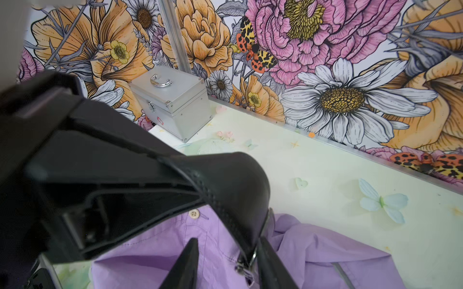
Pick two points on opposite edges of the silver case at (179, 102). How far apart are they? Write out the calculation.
Actual size ~ 27.7 cm
Endpoints: (149, 70), (202, 127)
Size in the image = sqrt((202 - 149)**2 + (127 - 70)**2) = 78 px
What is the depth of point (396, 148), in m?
0.454
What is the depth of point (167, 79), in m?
0.550
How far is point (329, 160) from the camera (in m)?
0.493
